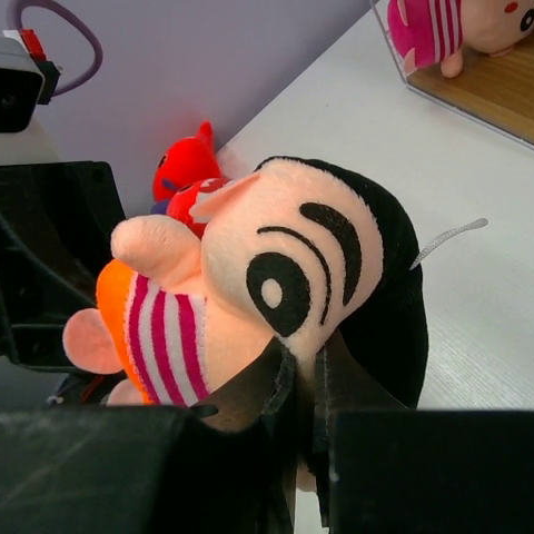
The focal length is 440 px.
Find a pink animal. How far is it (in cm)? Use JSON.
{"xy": [429, 30], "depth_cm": 49.3}
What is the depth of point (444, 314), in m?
0.392
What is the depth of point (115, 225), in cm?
24.4
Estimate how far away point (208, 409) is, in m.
0.073
